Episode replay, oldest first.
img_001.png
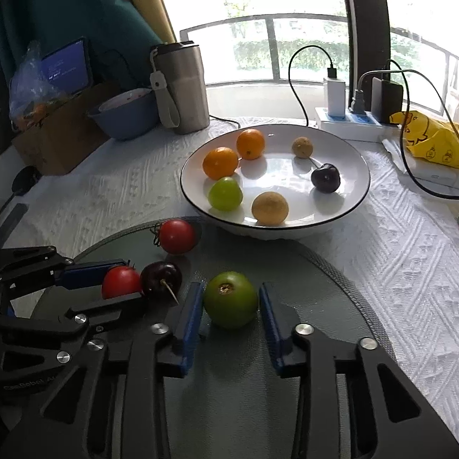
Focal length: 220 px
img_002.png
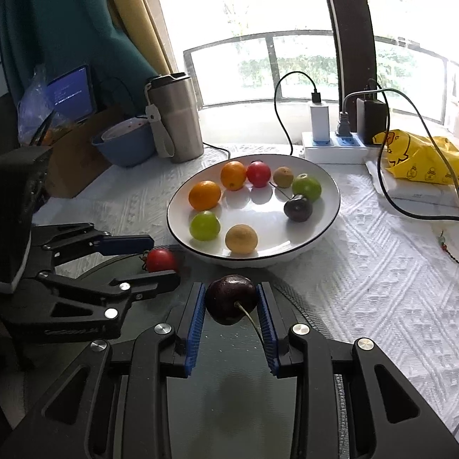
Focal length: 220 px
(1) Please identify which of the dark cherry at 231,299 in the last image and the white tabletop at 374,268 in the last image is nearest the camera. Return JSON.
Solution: {"answer": "dark cherry"}
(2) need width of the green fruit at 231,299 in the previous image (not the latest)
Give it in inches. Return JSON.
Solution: {"answer_in": 1.2}
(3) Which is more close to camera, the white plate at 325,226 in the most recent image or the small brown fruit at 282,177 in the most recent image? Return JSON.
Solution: {"answer": "white plate"}
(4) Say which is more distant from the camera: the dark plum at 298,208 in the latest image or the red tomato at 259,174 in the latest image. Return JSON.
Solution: {"answer": "red tomato"}
